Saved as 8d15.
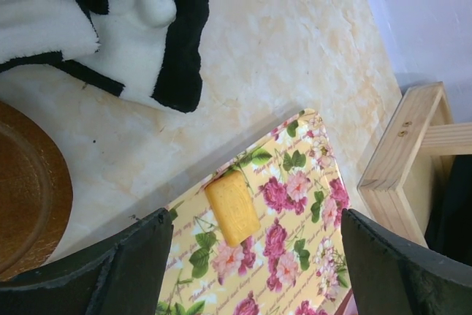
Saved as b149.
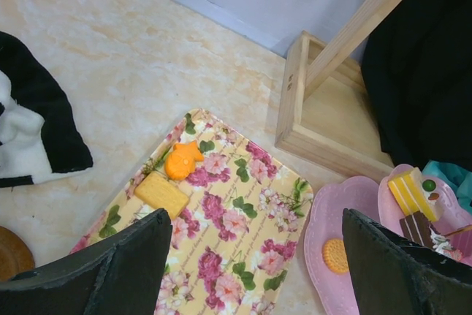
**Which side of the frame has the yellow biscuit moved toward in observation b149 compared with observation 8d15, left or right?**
left

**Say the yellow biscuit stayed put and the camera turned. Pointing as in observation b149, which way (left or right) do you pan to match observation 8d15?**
left

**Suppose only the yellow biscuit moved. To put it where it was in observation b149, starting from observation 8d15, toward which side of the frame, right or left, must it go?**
left

